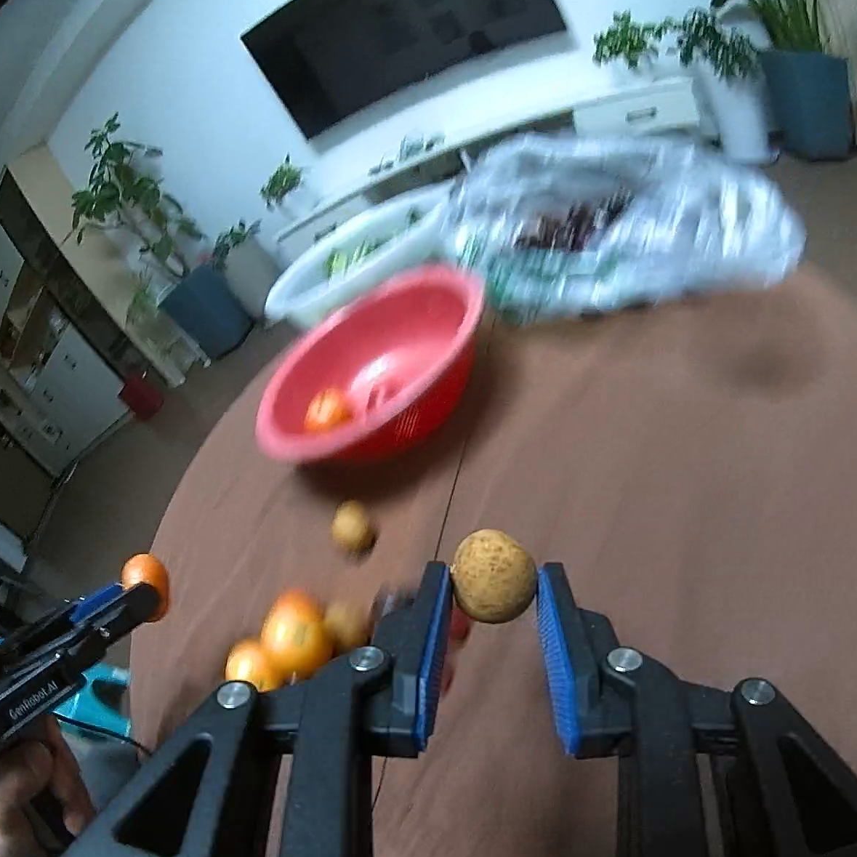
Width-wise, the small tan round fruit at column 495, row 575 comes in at 23 millimetres.
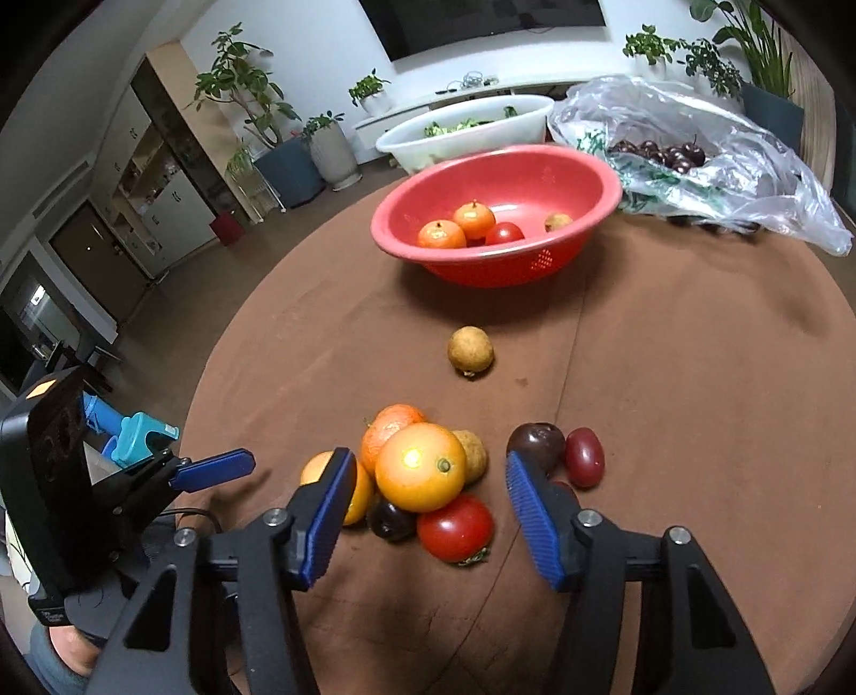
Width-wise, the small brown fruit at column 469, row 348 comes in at 26 millimetres.
